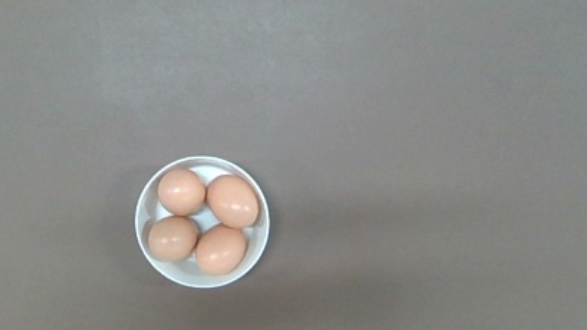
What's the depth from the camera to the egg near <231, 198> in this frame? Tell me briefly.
About 0.50 m from the camera.
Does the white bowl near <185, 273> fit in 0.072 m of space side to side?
no
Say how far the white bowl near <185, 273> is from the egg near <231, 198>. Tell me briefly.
~0.08 m
